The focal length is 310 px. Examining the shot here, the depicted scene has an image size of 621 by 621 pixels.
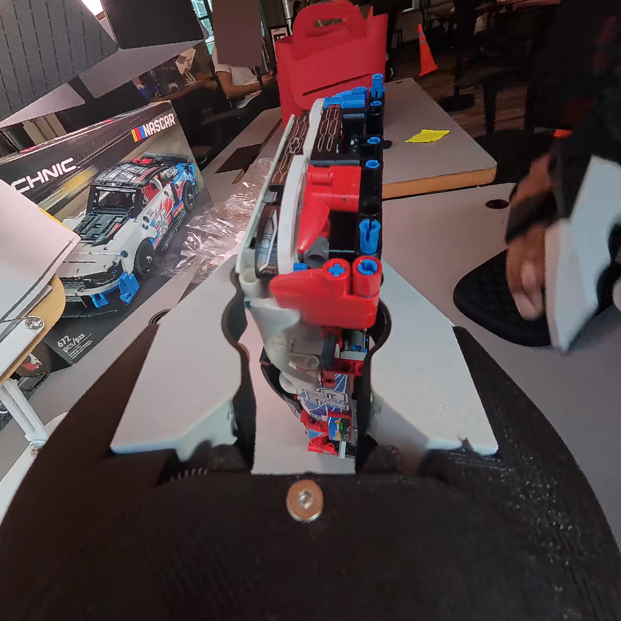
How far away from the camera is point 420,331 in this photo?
91mm

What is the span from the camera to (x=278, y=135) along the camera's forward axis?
1101 millimetres

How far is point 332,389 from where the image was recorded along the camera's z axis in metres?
0.150

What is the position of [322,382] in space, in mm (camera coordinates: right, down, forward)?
(5, 32, 145)

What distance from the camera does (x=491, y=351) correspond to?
0.342m

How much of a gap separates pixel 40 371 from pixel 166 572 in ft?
1.829

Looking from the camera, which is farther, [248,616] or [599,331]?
[599,331]

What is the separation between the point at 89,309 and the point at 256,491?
52.5cm

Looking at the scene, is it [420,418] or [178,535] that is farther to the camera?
[420,418]

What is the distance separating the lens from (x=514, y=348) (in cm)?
33.9

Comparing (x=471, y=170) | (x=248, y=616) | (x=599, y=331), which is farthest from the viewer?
(x=471, y=170)

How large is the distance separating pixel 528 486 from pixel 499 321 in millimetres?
336

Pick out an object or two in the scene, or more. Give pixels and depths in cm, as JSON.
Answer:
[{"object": "lego set box", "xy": [109, 221], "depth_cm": 46.2}, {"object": "red bag", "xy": [331, 52], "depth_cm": 76.0}]

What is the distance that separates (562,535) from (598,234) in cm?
16.6

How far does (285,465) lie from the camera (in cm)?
30.3

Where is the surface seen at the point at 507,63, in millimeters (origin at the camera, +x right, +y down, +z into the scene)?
(2400, -3023, 3599)

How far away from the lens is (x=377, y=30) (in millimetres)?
735

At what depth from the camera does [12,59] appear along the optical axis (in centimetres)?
28.1
